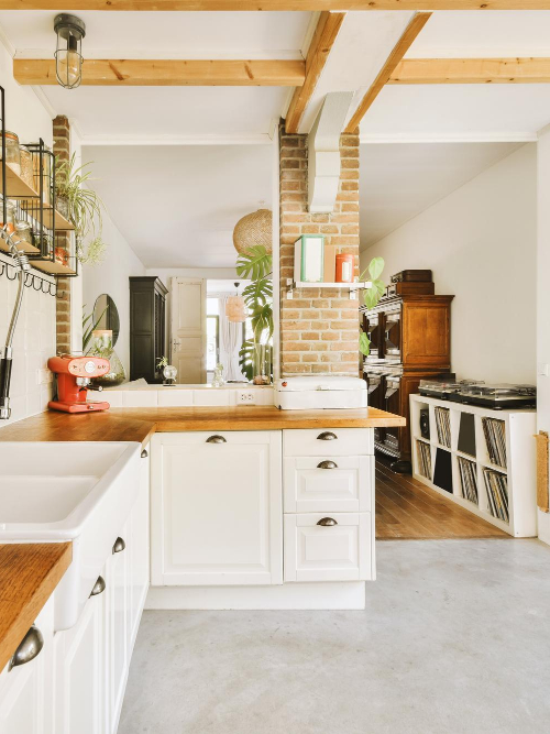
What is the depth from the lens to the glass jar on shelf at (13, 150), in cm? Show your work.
Edge pixels: (11, 131), (13, 170)
Actual span across the line of sight ~ 14.0 cm
Apparent span = sqrt((13 - 11)**2 + (170 - 131)**2) = 39 px
Focal length ~ 500 px
Depth = focal length * actual span / apparent span = 500 * 14.0 / 39 = 179.5 cm
